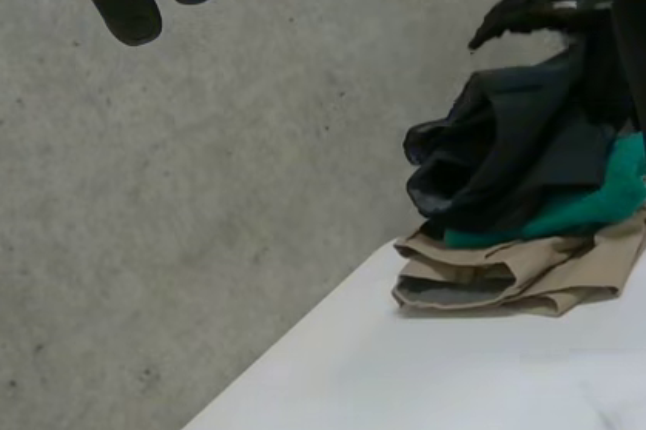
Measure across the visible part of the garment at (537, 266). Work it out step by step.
True span: about 24.4 cm
Opposite edges: (395, 286), (640, 253)
Span in the image = sqrt((640 - 395)^2 + (286 - 253)^2) = 247 px
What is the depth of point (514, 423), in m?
0.410
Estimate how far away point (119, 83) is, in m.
0.734
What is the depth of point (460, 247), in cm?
60.6
